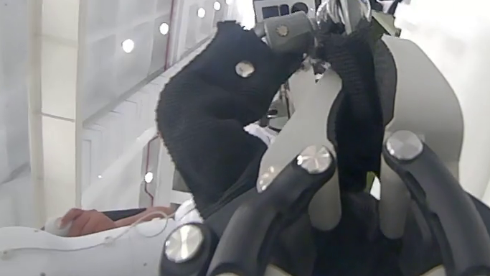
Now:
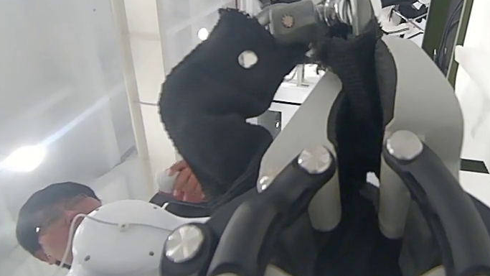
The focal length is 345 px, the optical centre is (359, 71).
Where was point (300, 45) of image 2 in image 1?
moved
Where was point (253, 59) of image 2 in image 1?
moved
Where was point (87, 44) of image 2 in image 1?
out of view
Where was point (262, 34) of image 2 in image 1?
moved
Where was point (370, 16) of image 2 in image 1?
moved
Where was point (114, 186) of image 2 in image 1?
out of view
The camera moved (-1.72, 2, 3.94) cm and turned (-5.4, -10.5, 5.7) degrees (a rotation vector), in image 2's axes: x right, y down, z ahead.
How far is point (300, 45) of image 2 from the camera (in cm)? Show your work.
Match in image 1: it moved, so can't triangulate
Estimated depth ≈ 12.5 cm
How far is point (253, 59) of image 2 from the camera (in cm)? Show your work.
Match in image 1: it moved, so can't triangulate
Estimated depth ≈ 11.9 cm
